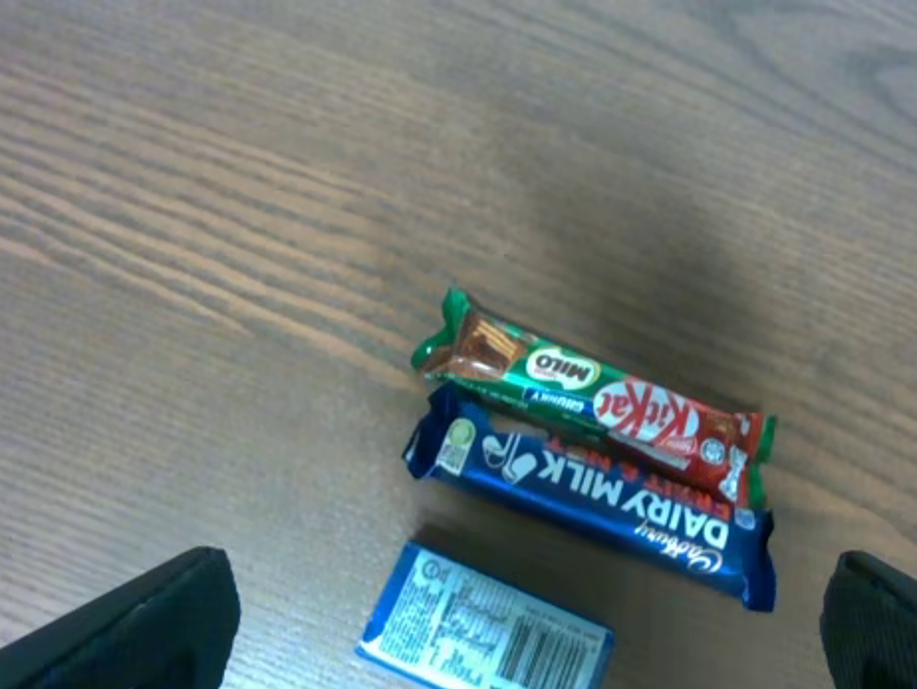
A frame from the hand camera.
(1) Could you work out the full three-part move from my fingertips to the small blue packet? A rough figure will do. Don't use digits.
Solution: One centimetre to the left; ten centimetres down; eight centimetres forward
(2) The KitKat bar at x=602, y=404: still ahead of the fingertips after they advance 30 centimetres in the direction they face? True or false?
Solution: False
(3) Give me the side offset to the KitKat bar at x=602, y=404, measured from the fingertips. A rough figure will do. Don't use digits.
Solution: Three centimetres to the right
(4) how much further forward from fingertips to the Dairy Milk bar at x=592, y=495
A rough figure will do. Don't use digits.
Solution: Eleven centimetres
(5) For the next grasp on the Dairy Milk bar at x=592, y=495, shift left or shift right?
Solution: Right
